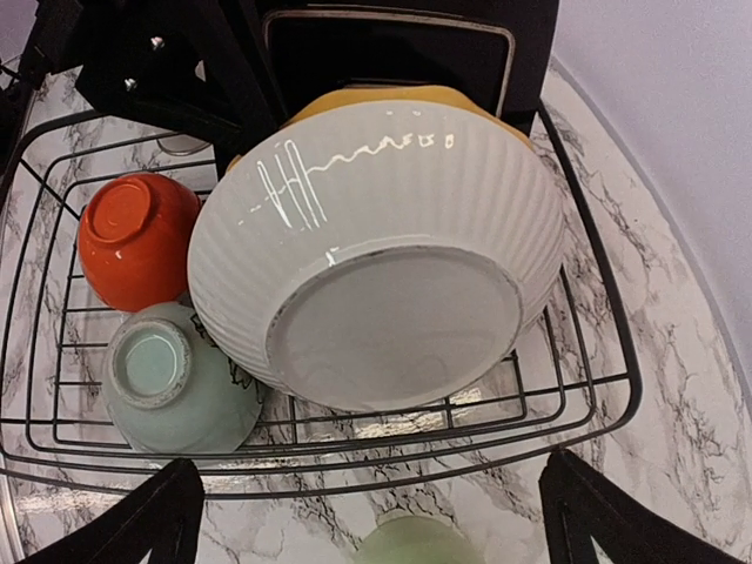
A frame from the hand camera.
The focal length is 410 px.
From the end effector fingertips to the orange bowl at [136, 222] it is 0.235 m.
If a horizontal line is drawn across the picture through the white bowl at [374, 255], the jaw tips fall below it.
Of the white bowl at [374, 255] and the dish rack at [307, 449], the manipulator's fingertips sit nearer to the white bowl.
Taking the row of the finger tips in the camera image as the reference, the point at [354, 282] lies above it.
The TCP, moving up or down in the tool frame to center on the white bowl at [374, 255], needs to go 0.030 m up.
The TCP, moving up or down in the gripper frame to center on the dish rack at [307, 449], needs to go 0.137 m down.
